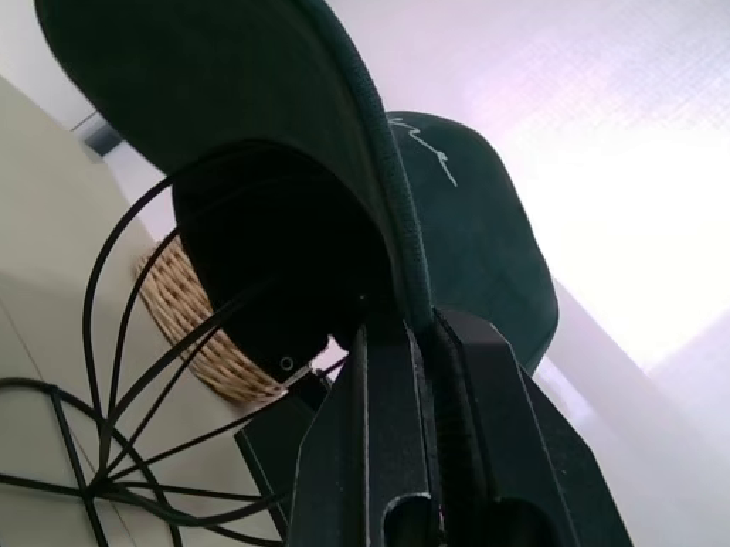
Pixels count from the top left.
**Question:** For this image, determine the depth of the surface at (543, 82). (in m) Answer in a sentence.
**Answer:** Its depth is about 0.816 meters.

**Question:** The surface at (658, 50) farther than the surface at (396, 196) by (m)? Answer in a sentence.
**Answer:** Depth difference is 0.716 meters.

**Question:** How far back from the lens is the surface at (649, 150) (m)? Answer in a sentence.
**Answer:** The depth is 0.776 meters.

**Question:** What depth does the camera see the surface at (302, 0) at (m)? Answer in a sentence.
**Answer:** I'd estimate 0.088 meters.

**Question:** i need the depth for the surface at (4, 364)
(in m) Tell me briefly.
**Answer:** Maybe 0.272 meters.

